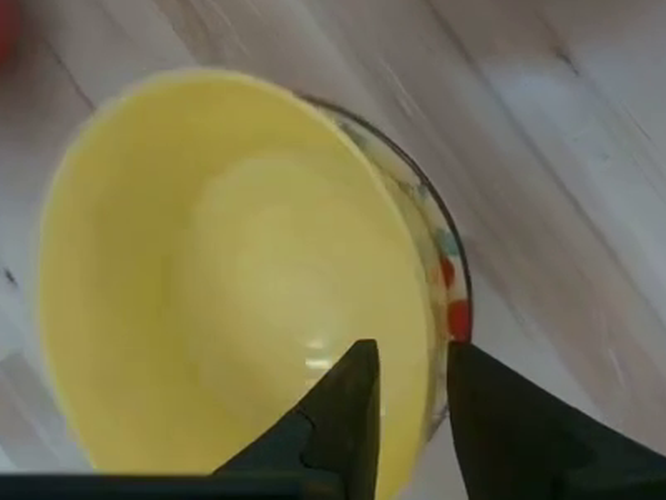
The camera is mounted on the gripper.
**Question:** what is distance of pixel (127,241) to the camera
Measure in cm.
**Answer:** 16.7 centimetres.

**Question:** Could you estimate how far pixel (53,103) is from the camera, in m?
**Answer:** 0.220 metres.

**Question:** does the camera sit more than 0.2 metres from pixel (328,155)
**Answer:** Nope.

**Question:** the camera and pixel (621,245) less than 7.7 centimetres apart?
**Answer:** Nope.

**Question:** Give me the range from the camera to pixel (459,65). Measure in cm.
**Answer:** 18.4 centimetres.

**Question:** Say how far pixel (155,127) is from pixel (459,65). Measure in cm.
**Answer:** 10.2 centimetres.

